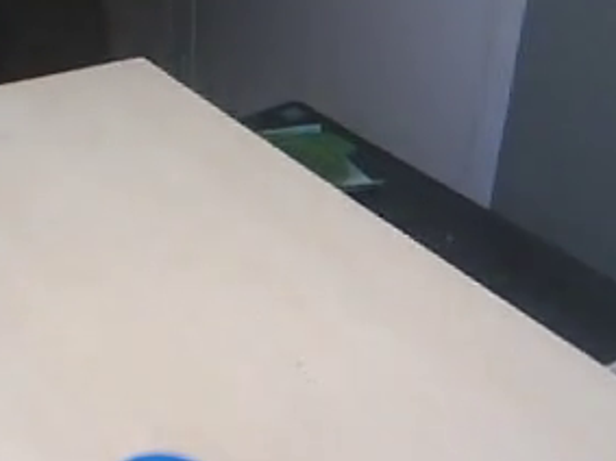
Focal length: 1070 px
more distant of the point at x=536, y=312 / the point at x=310, y=383:
The point at x=536, y=312.
depth reading for the point at x=534, y=190:
96cm.
the point at x=62, y=405 depth value:
43cm.
camera range to the point at x=349, y=133:
112cm.
more remote of the point at x=614, y=175 and the point at x=25, y=407:
The point at x=614, y=175.
